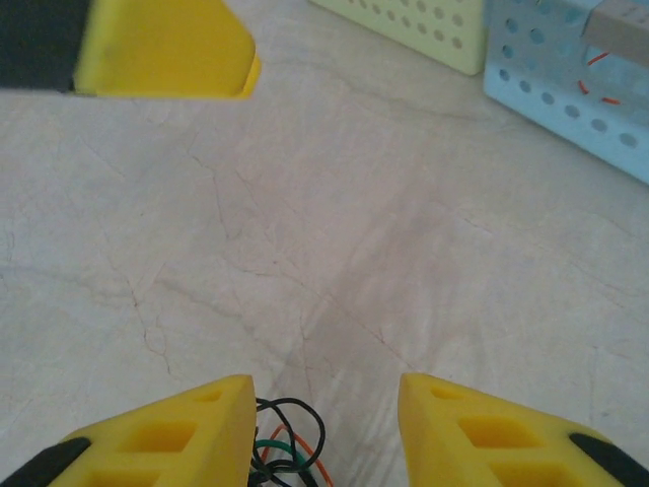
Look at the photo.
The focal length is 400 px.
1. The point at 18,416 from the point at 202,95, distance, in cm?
It's about 22.9 cm.
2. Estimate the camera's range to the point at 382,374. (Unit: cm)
It's about 18.6 cm away.
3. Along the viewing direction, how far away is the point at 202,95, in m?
Close to 0.091 m.
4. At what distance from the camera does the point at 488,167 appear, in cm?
Looks like 22.8 cm.
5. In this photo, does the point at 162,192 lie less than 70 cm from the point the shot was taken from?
Yes
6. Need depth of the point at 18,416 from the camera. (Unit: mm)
219 mm or so.
